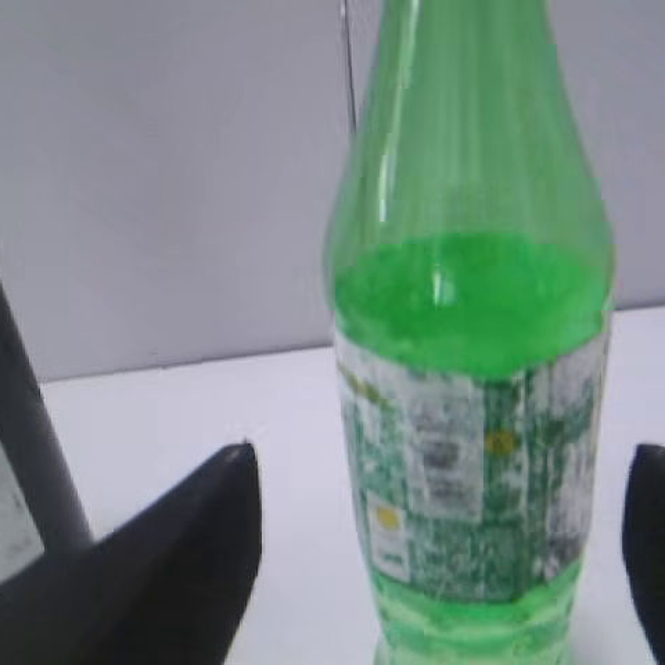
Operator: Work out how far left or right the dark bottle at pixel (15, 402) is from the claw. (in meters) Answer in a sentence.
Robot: The horizontal offset in the image from the tool tip to the dark bottle at pixel (15, 402) is 0.132m to the left.
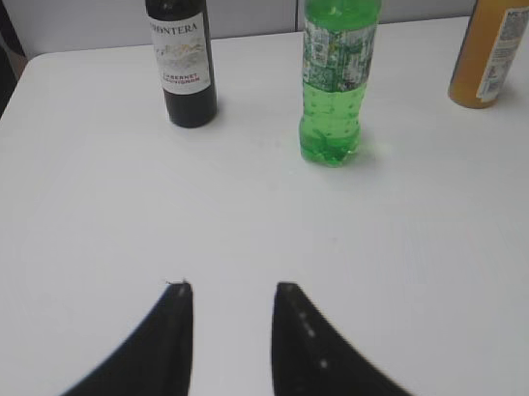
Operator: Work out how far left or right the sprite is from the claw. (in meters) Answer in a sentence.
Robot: The horizontal offset in the image from the tool tip to the sprite is 0.091m to the right.
